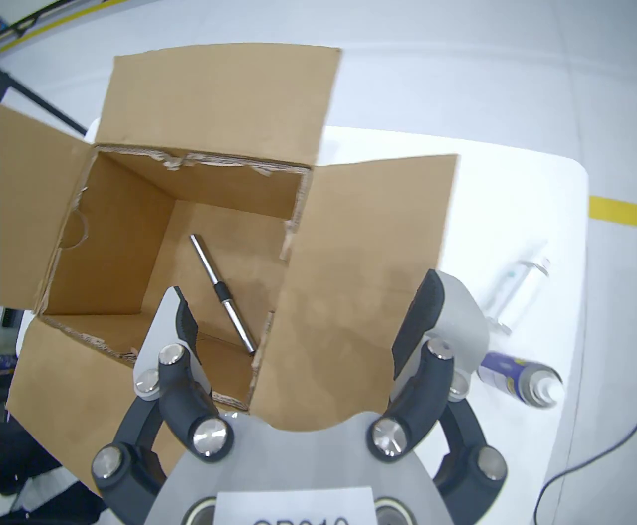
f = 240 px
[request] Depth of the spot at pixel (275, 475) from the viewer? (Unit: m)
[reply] 0.052
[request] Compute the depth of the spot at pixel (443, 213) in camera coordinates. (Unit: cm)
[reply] 18.4
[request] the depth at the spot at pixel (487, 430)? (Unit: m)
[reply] 0.300
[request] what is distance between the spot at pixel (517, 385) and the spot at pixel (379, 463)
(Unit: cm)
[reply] 27.0
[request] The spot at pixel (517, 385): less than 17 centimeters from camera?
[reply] Nope.
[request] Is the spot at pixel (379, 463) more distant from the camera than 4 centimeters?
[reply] Yep.
